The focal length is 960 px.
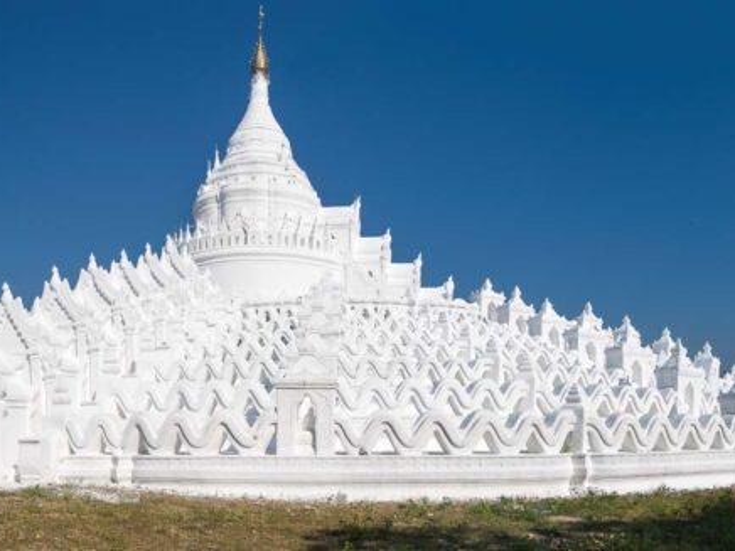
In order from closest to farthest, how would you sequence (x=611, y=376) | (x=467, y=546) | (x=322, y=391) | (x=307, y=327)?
(x=467, y=546), (x=322, y=391), (x=307, y=327), (x=611, y=376)

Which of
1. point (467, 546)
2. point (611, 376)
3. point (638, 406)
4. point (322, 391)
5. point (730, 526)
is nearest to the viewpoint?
point (467, 546)

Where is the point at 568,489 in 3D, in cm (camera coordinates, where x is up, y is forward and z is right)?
(-479, 2187, 449)

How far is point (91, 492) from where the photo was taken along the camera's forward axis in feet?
63.6

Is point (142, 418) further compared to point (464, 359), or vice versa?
point (464, 359)

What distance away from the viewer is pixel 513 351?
36849 mm

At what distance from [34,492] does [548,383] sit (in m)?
18.6

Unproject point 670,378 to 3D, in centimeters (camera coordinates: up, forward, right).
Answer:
(-380, 3636, 1115)

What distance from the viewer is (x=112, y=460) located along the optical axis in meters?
21.9

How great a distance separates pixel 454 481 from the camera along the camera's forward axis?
20.7 meters

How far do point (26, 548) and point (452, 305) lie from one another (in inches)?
1202

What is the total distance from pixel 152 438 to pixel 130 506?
4353 mm

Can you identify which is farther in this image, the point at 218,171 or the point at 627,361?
the point at 218,171

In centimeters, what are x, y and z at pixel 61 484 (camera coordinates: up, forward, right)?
(-469, 2128, -686)

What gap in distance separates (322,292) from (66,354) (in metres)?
13.4

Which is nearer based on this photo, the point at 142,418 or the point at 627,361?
the point at 142,418

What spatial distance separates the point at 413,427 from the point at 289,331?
53.5 feet

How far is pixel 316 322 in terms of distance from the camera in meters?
30.8

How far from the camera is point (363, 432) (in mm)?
20857

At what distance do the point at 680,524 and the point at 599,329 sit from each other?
29681 millimetres

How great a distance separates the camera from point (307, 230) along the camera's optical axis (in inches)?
1924

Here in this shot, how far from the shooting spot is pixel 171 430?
2165 cm

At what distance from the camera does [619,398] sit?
3057 centimetres
